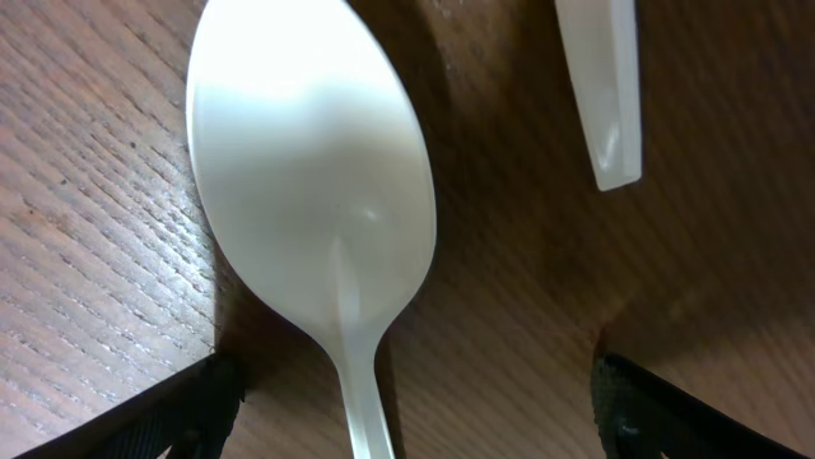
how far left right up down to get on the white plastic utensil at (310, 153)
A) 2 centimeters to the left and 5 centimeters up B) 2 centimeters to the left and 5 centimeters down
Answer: A)
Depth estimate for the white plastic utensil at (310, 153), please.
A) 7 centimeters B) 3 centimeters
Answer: A)
